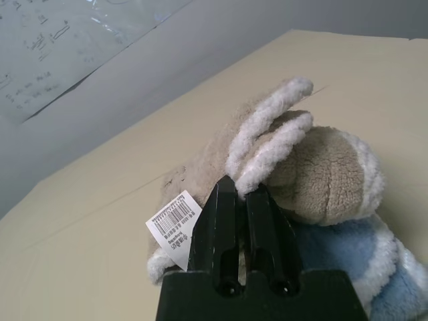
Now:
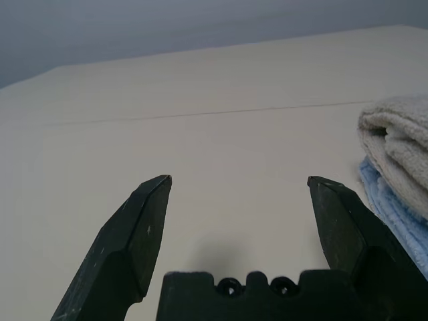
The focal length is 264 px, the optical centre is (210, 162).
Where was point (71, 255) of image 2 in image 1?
out of view
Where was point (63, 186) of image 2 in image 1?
[46, 296]
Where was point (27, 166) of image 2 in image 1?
[22, 289]
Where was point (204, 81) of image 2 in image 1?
[148, 154]
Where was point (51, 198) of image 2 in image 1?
[38, 309]
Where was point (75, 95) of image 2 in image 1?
[56, 205]
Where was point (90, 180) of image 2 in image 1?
[63, 284]
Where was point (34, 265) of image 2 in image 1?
out of view
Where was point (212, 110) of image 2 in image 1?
[149, 184]
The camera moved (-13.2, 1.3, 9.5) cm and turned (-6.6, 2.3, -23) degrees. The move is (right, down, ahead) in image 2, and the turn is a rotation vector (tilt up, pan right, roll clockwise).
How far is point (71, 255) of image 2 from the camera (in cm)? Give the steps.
In image 1: out of view, so can't triangulate
Depth ≈ 17.3 cm
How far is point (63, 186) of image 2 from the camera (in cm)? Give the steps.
In image 1: (46, 296)
Lens distortion: small
With the camera's turn undone = (46, 296) rotated by (6.6, -2.3, 23) degrees = (4, 189)
Disparity in x = 4 - 63 = -59 px
Pixels from centre = 4 - 210 = -206 px
Depth = (focal length * move right - pixels from centre * move ahead) / disparity = (264 * (-13.2) - (-206) * 9.5) / (-59) = (-3484.8 - (-1957)) / (-59) = -1527.8 / (-59) = 25.9 cm
